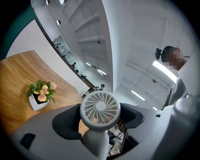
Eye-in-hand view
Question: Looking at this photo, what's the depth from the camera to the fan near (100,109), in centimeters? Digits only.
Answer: 8.6

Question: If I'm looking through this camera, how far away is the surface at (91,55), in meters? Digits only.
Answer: 4.567

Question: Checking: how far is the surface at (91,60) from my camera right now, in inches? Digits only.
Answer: 221.6

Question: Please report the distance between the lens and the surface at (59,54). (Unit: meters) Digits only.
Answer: 0.504

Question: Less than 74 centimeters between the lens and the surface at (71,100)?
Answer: Yep.

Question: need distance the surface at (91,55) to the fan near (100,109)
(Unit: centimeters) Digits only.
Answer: 536.0

